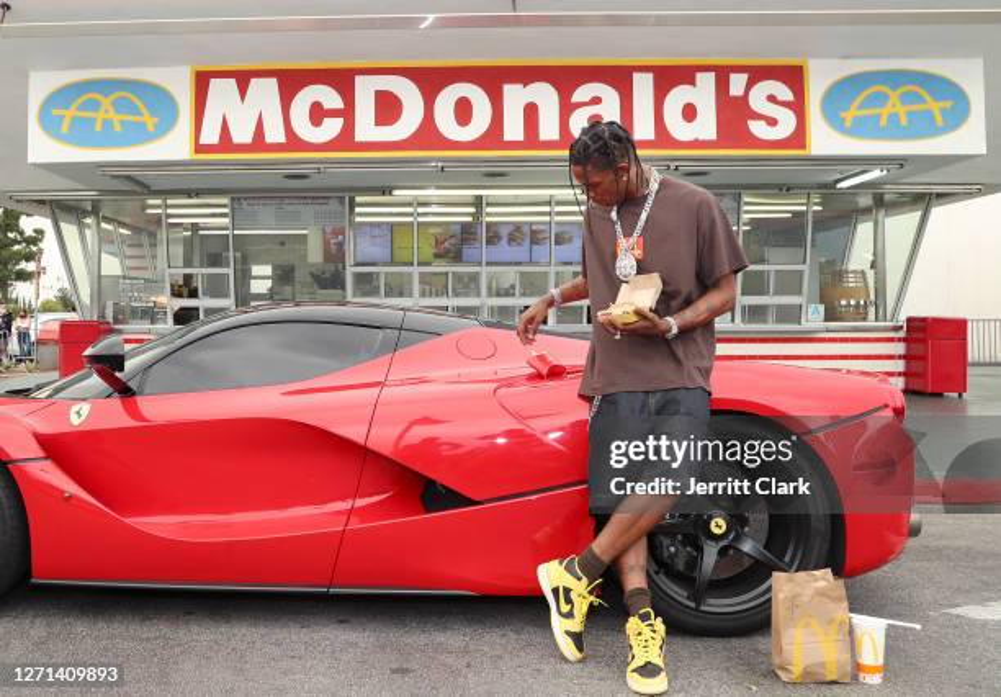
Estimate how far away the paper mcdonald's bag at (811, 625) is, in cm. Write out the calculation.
Edge pixels: (811, 570), (811, 683)
True size ≈ 34.6 cm
Size in pixels = 683 − 570 = 113 px
Focal length ≈ 880 px
Depth = focal length × true size / size in pixels = 880 × 34.6 / 113 = 269.5 cm
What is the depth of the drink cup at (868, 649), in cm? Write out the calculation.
Edge pixels: (867, 616), (867, 684)
True size ≈ 21.0 cm
Size in pixels = 684 − 616 = 68 px
Depth = focal length × true size / size in pixels = 880 × 21.0 / 68 = 271.8 cm
